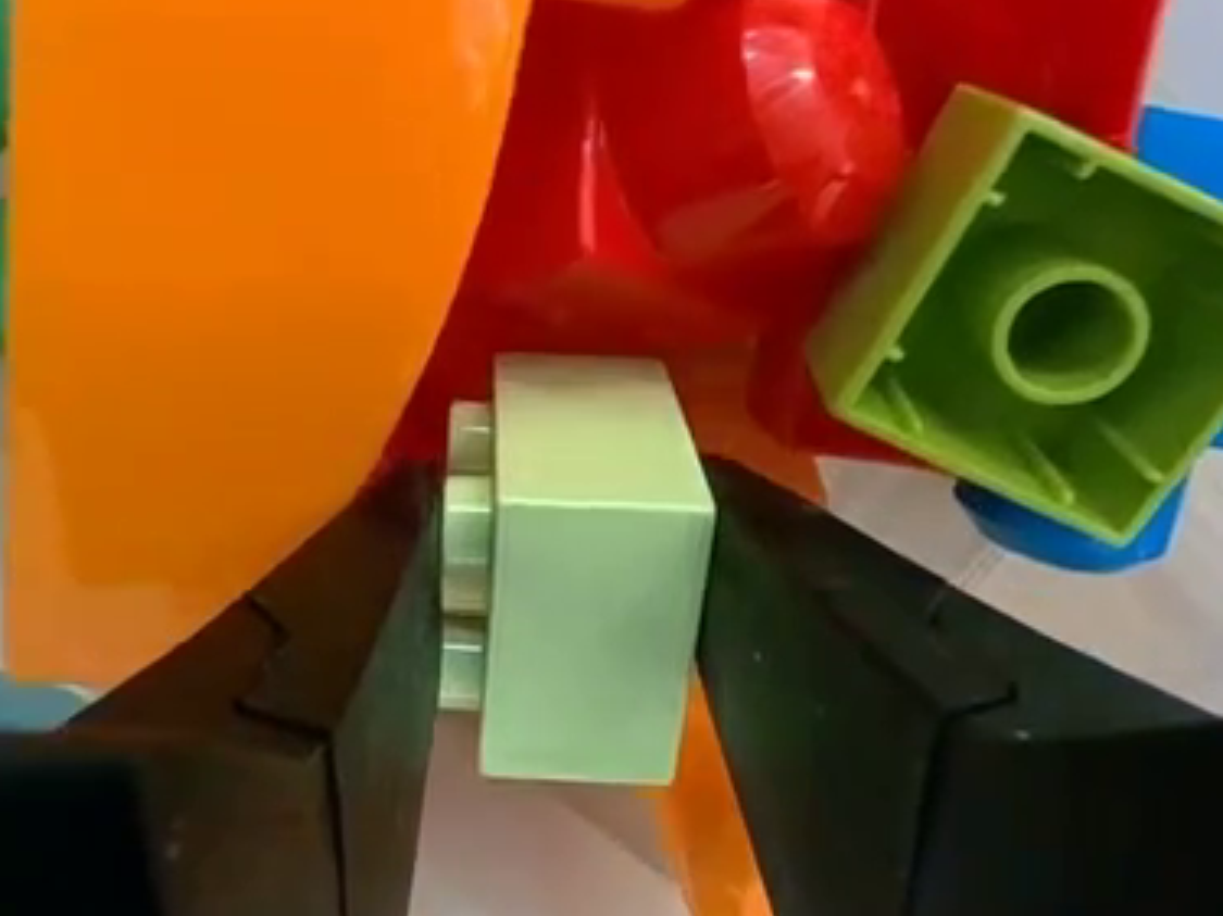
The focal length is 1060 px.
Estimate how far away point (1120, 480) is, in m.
0.101
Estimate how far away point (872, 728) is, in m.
0.066
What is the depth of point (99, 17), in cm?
7.7
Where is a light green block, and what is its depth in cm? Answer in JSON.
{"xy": [578, 565], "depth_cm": 9.1}
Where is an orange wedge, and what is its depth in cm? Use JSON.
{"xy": [272, 180], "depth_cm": 8.2}
